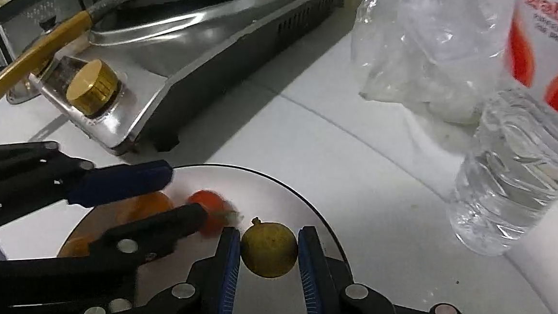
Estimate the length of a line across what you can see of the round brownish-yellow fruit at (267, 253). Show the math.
True size ≈ 2.3 cm
Opposite edges: (262, 277), (275, 222)
Size in pixels = √((275 - 262)² + (277 - 222)²) = 57 px
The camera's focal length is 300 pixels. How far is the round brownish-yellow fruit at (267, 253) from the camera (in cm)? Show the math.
Distance from the camera = focal length · true size / size in pixels = 300 · 2.3 / 57 = 12.1 cm
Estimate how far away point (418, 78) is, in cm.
21.7
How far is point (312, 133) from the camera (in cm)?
24.2
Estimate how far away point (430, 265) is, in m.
0.15
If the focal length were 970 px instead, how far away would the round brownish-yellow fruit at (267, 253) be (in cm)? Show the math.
Distance from the camera = focal length · true size / size in pixels = 970 · 2.3 / 57 = 39.1 cm
